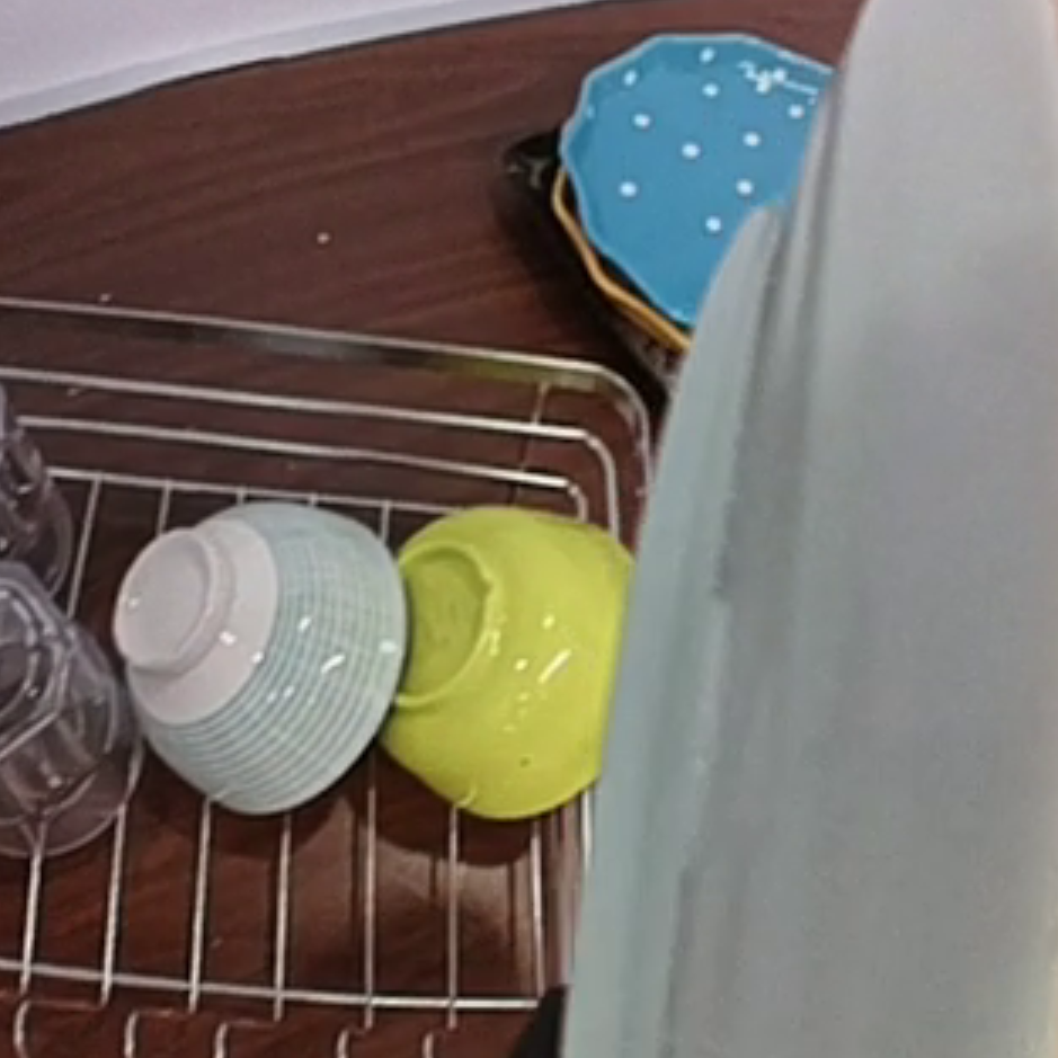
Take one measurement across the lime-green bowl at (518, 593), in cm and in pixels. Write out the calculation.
True size ≈ 10.2 cm
Edges: (477, 812), (523, 511)
Size in pixels = √((523 − 477)² + (812 − 511)²) = 304 px
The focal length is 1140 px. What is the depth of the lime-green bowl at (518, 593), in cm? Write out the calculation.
Depth = focal length × true size ÷ size in pixels = 1140 × 10.2 ÷ 304 = 38.2 cm
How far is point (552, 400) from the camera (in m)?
0.522
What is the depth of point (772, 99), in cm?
58.9
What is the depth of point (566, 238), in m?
0.546
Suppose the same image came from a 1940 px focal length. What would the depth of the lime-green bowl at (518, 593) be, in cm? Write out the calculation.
Depth = focal length × true size ÷ size in pixels = 1940 × 10.2 ÷ 304 = 65.1 cm
